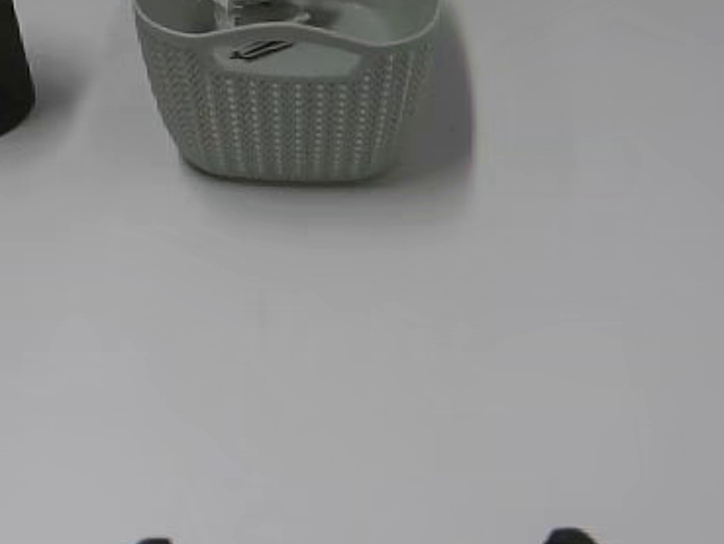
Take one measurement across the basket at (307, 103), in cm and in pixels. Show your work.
Actual span ≈ 13.1 cm
Edges: (150, 78), (426, 78)
Span in pixels = 426 − 150 = 276 px
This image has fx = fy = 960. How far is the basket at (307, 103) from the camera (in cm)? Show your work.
Depth = focal length × actual span / span in pixels = 960 × 13.1 / 276 = 45.6 cm
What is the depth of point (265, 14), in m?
0.568
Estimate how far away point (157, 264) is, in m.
0.461
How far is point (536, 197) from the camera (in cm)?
50.7
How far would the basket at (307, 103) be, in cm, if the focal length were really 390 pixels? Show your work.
Depth = focal length × actual span / span in pixels = 390 × 13.1 / 276 = 18.5 cm
